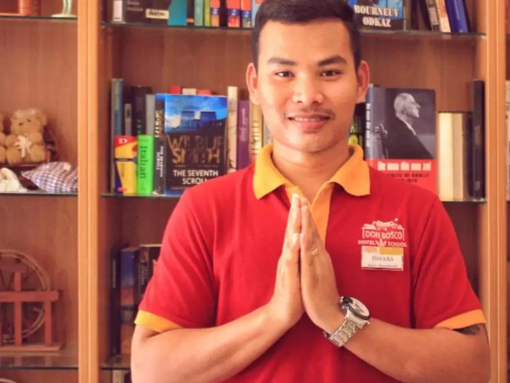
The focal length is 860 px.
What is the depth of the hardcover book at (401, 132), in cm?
247.7
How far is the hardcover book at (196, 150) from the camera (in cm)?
245.1
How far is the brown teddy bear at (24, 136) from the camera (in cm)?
256.1
